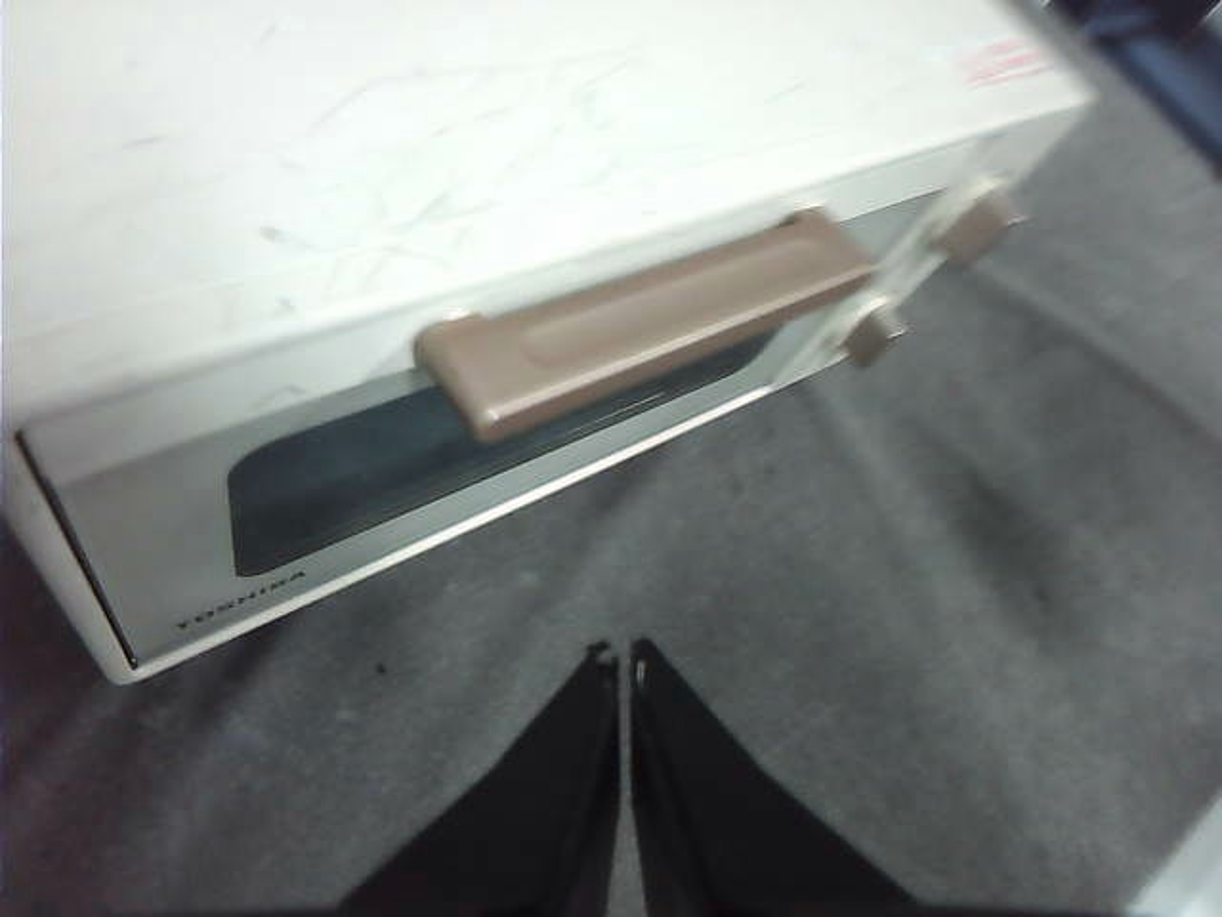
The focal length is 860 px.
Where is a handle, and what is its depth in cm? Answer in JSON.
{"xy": [516, 371], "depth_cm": 19.1}
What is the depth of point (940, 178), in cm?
30.5
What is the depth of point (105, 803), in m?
0.290
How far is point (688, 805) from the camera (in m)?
0.078
